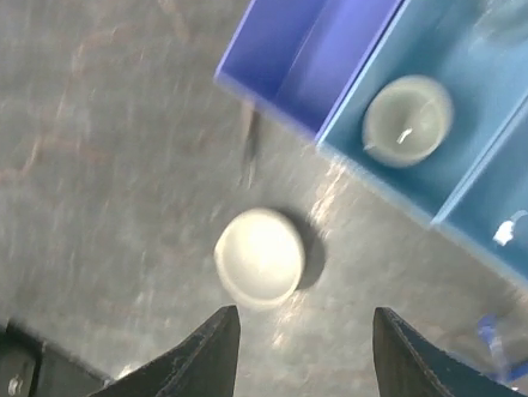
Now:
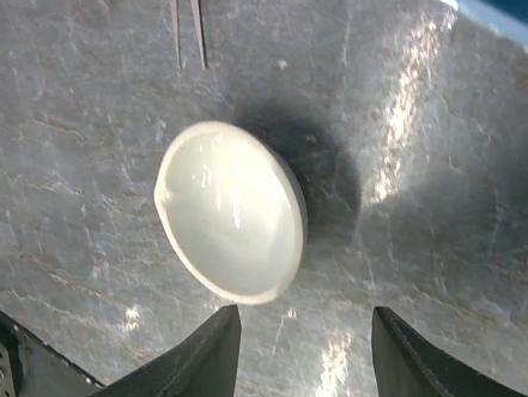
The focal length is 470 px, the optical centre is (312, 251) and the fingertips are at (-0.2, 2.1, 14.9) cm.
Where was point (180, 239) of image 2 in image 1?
[229, 271]
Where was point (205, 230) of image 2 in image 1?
[246, 267]
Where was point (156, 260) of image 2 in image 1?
[193, 288]
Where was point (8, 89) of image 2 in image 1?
[107, 176]
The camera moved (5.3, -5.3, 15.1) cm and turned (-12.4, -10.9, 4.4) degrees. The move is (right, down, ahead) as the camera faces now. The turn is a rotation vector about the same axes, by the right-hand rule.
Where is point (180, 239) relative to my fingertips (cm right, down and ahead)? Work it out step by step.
Match in image 1: (229, 271)
Lens distortion: small
Without the rotation = (229, 271) rotated by (12.4, 10.9, -4.4) degrees = (317, 172)
Parallax in x = 317 − 180 = 137 px
Pixels from centre = 317 − 312 = 5 px
Depth = (focal length × move right − pixels from centre × move ahead) ÷ parallax = (470 × 5.3 − 5 × 15.1) ÷ 137 = (2491 − 75.5) ÷ 137 = 2415.5 ÷ 137 = 17.6 cm
Right of the camera = (x − centre x) × depth ÷ focal length = (180 − 312) × 17.6 ÷ 470 = -4.9 cm
Down from the camera = (y − centre y) × depth ÷ focal length = (239 − 251) × 17.6 ÷ 470 = -0.4 cm
Offset = (right, down, depth) − fingertips = (-4.9, -0.4, 17.6) − (-0.2, 2.1, 14.9) = (-4.7, -2.5, 2.7) cm
Would the fingertips close on that exact spot? no
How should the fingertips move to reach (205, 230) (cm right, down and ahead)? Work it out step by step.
Match in image 1: (246, 267)
Lens distortion: small
Without the rotation = (246, 267) rotated by (12.4, 10.9, -4.4) degrees = (333, 166)
Parallax in x = 333 − 205 = 128 px
Pixels from centre = 333 − 312 = 21 px
Depth = (focal length × move right − pixels from centre × move ahead) ÷ parallax = (470 × 5.3 − 21 × 15.1) ÷ 128 = (2491 − 317.1) ÷ 128 = 2173.9 ÷ 128 = 17.0 cm
Right of the camera = (x − centre x) × depth ÷ focal length = (205 − 312) × 17.0 ÷ 470 = -3.9 cm
Down from the camera = (y − centre y) × depth ÷ focal length = (230 − 251) × 17.0 ÷ 470 = -0.8 cm
Offset = (right, down, depth) − fingertips = (-3.9, -0.8, 17.0) − (-0.2, 2.1, 14.9) = (-3.7, -2.9, 2.1) cm
Would the fingertips close on that exact spot? no
